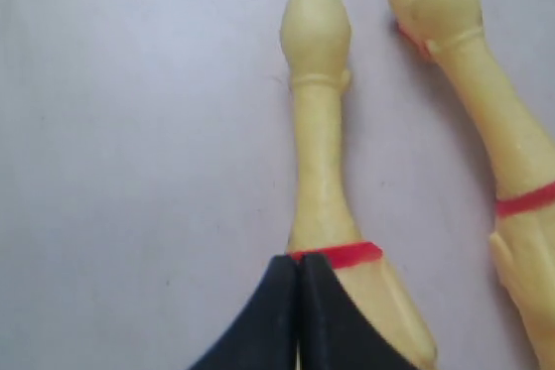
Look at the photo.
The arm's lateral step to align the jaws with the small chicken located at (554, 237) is 5 in to the right.
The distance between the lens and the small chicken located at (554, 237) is 9 in.
